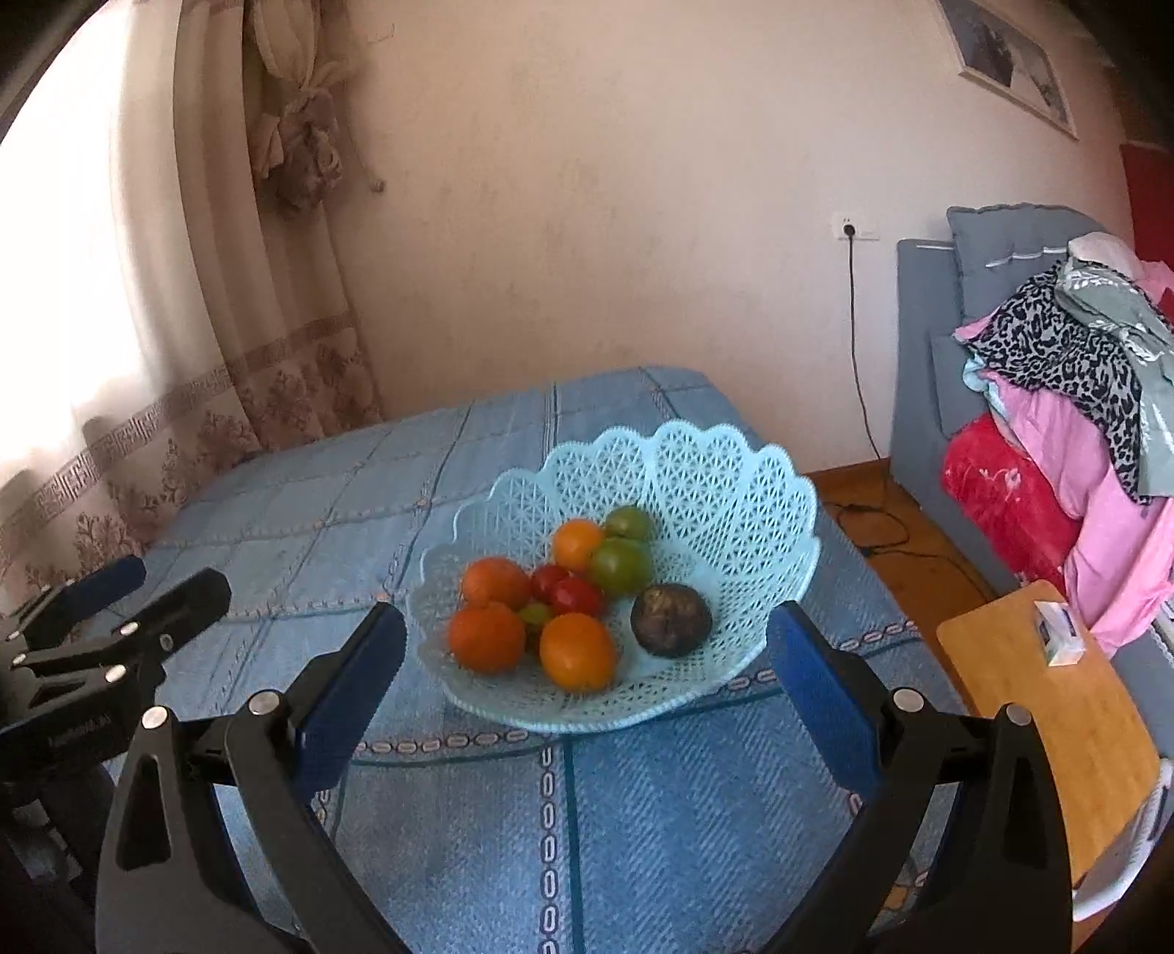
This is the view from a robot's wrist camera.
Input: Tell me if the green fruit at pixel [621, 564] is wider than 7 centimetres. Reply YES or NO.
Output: NO
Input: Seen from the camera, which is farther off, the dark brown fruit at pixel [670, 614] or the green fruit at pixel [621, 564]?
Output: the green fruit
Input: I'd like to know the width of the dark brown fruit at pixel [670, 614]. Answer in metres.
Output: about 0.038 metres
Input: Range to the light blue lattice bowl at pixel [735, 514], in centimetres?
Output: about 25.7 centimetres
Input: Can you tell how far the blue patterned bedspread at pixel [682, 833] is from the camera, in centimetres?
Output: about 13.4 centimetres
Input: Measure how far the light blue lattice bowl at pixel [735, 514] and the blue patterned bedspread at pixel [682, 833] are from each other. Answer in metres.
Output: about 0.178 metres
